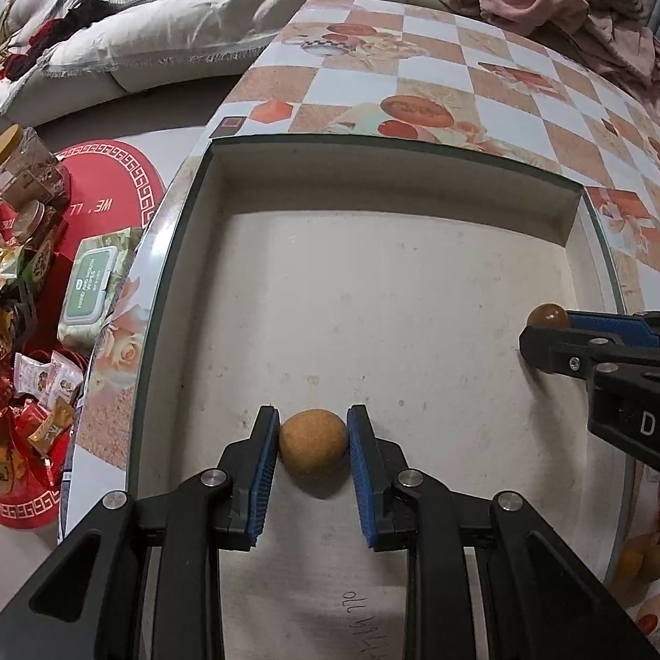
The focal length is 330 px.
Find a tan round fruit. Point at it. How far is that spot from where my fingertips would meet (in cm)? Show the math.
Where the fingertips would meet: at (313, 416), depth ≈ 13.1 cm
Tan round fruit: at (314, 437), depth ≈ 10.8 cm
Ahead = object depth - fingertip depth = 10.8 - 13.1 = -2.3 cm
Right of the fingertips ≈ 0.1 cm
Down from the fingertips ≈ 0.1 cm
Straight-line distance = √(ahead² + right² + down²) = √((-2.3)² + 0.1² + 0.1²) = 2.3 cm
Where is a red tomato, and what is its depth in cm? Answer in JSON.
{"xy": [391, 128], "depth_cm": 18.2}
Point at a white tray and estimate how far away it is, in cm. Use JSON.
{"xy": [332, 273], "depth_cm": 15.0}
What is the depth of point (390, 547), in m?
0.065
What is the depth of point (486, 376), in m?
0.131
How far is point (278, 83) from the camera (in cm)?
20.6
